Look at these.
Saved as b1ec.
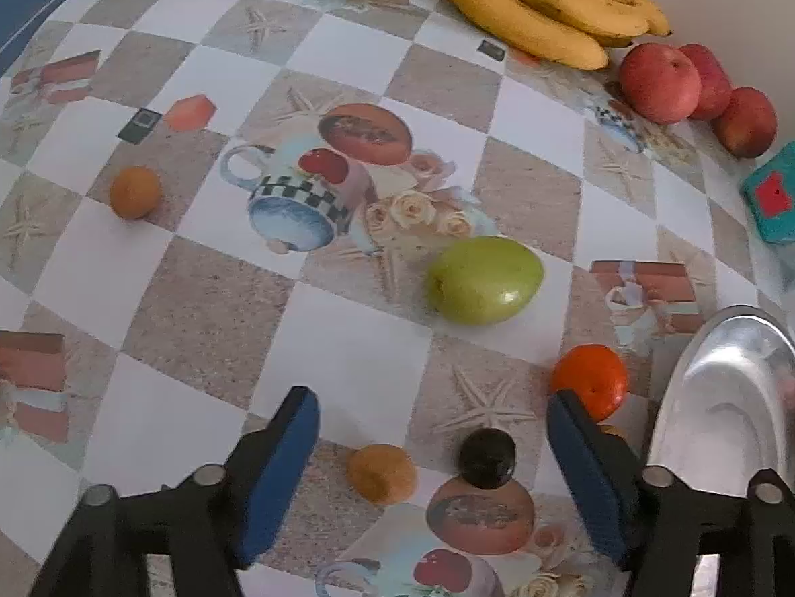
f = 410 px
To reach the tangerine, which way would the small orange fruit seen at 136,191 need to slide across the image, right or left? right
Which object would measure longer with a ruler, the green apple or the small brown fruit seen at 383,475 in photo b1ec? green apple
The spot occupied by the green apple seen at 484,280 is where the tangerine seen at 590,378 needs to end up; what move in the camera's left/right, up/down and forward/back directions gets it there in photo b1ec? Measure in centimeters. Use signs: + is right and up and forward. -4.9, 4.4, -0.3
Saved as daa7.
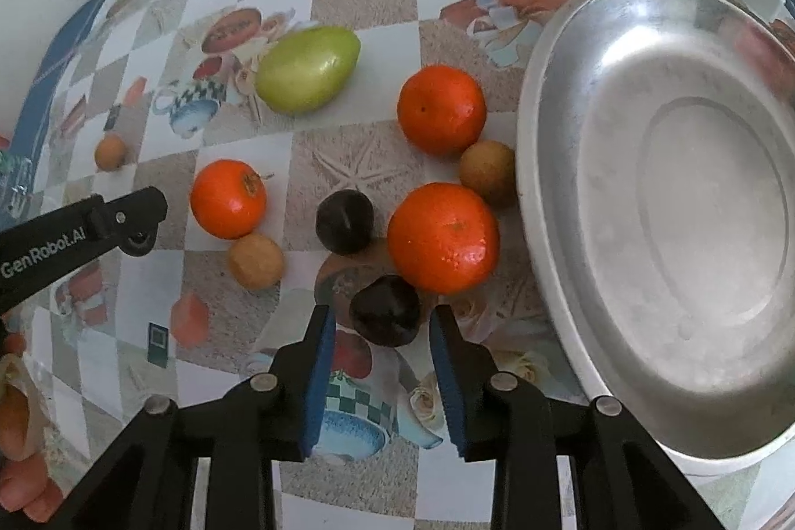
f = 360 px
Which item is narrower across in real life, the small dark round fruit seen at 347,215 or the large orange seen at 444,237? small dark round fruit
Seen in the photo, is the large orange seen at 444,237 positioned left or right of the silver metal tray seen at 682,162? left
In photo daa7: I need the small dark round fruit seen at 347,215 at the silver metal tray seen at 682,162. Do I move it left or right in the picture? right
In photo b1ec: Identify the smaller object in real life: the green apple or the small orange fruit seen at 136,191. small orange fruit
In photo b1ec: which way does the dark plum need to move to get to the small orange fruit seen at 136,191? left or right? left
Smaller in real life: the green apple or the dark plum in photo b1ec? dark plum
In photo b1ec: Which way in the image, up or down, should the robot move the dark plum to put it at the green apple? up
